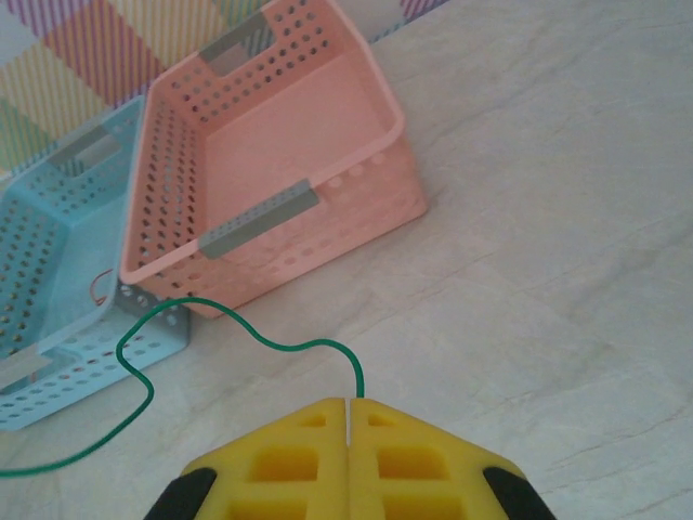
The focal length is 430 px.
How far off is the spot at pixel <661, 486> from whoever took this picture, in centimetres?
It's roughly 17.4 cm from the lens.
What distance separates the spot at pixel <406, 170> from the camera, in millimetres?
It's about 262 mm away.
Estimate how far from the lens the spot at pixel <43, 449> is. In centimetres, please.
Roughly 34.9 cm.
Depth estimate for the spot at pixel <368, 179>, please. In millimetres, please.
About 255 mm.
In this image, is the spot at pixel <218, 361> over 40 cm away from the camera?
Nope.
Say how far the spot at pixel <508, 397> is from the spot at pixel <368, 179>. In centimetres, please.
14.2 cm or so.
